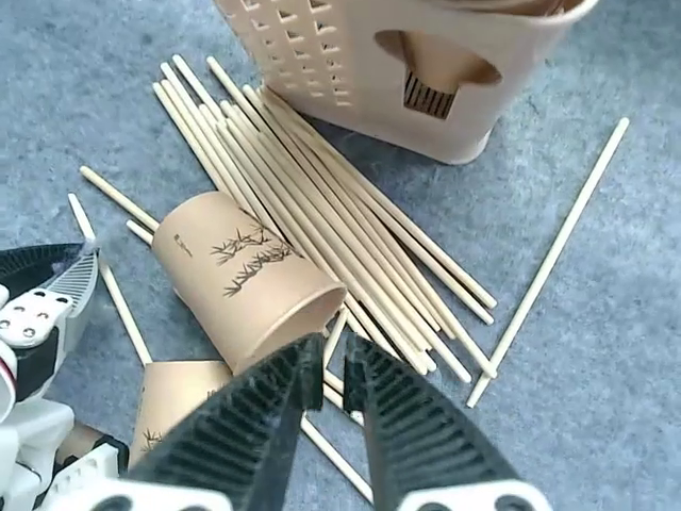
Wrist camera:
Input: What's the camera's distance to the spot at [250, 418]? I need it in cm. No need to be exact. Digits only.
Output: 9
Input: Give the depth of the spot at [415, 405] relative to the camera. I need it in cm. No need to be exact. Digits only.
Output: 10
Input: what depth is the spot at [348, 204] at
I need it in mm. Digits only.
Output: 289
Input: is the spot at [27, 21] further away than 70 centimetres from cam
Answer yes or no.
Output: No.
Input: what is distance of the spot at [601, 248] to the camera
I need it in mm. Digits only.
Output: 282
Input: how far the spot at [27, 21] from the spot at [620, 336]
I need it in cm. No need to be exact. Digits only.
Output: 43
